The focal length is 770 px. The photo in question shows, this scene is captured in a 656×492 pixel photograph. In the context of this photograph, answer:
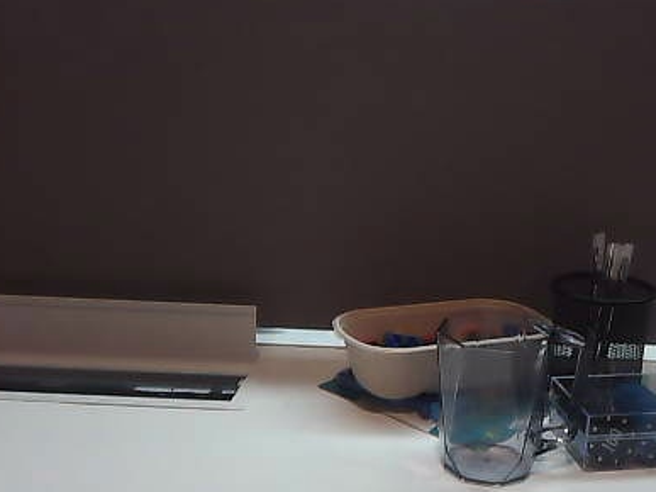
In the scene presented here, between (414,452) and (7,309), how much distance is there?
422 millimetres

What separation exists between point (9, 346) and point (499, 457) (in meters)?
0.491

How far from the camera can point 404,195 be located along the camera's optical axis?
28.04 inches

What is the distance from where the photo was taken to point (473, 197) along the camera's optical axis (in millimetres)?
701

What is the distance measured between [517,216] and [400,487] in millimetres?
296

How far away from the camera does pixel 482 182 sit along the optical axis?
27.41 inches

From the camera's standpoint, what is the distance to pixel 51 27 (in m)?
0.731

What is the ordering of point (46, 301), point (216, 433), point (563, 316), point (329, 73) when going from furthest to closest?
point (46, 301) > point (329, 73) > point (563, 316) > point (216, 433)

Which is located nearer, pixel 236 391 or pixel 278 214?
pixel 236 391

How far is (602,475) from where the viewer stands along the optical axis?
0.519m

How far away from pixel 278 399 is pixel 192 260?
0.183 m

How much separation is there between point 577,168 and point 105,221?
44.4 centimetres

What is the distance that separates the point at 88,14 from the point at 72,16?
0.050ft

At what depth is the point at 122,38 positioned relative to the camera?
0.723 meters

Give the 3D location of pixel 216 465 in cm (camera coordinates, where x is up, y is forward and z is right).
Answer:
(-15.4, 54.5, -7.8)

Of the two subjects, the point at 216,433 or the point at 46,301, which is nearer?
the point at 216,433

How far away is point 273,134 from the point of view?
0.720 metres

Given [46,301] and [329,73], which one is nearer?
[329,73]

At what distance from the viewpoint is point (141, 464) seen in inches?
21.63

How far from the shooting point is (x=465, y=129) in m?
0.687

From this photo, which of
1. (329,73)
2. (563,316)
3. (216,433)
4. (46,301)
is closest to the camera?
(216,433)

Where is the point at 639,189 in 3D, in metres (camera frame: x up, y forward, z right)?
(0.052, 0.673, 0.280)

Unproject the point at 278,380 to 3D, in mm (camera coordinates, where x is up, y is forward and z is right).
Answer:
(-121, 695, -44)
